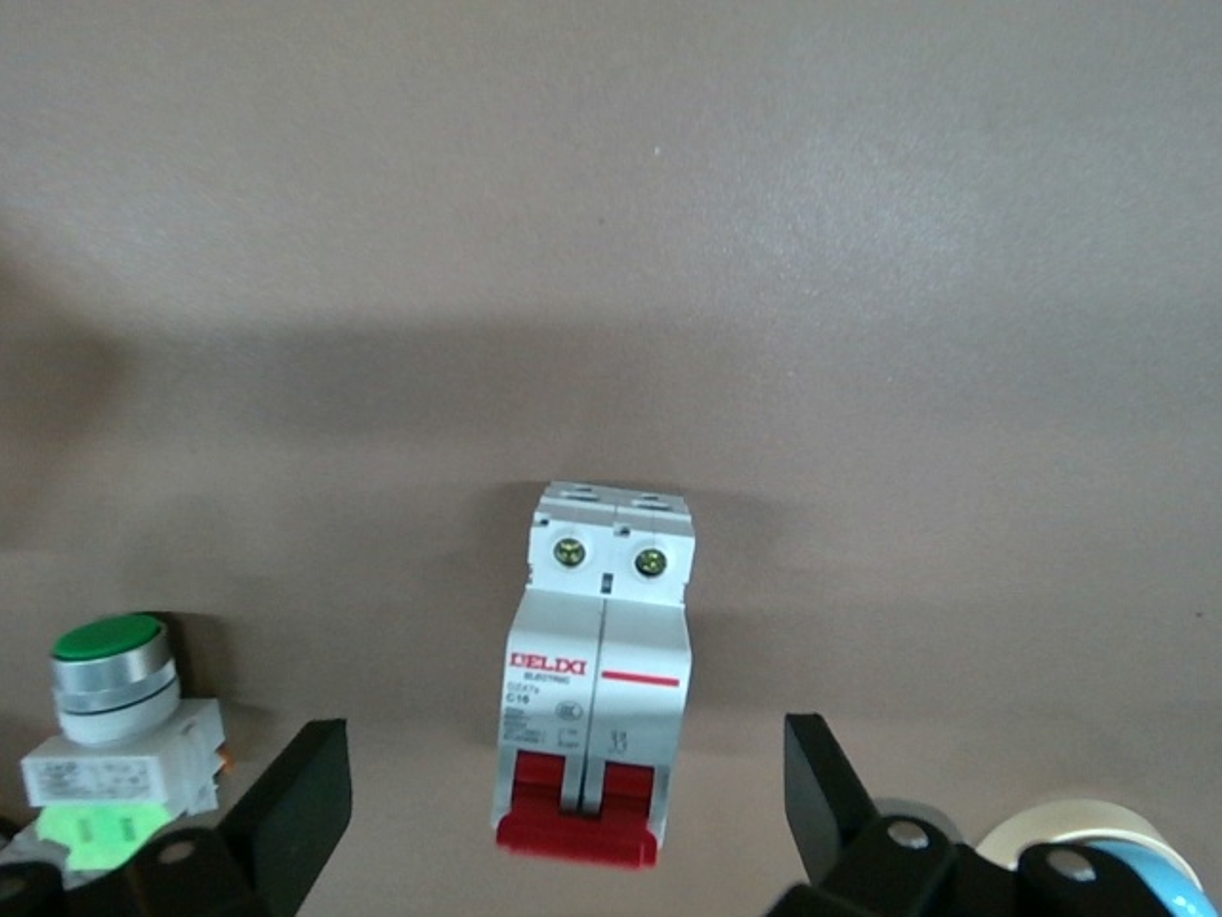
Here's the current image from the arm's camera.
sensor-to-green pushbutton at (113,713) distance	7.6in
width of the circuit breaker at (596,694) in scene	1.4in
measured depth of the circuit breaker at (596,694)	5.7in
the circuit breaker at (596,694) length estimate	3.4in
